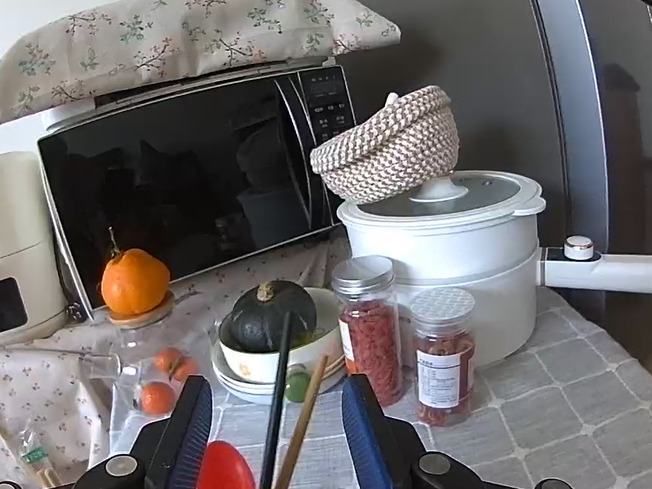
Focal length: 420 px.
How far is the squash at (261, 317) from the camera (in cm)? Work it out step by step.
Actual size ≈ 10.0 cm
Edge pixels: (226, 324), (315, 308)
Size in the image = √((315 - 226)² + (324 - 308)²) = 90 px
Distance = focal length · actual size / size in the image = 420 · 10.0 / 90 = 46.7 cm
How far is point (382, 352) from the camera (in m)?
0.380
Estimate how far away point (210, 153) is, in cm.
53.0
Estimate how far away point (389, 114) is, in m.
0.365
